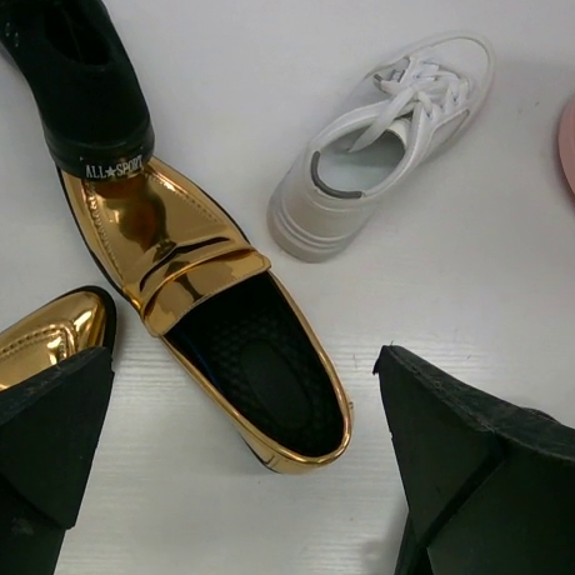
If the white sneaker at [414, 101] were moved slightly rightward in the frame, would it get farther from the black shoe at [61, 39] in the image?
Yes.
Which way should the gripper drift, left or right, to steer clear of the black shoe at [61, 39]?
Right.
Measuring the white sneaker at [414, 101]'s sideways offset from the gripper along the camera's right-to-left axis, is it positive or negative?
Negative.
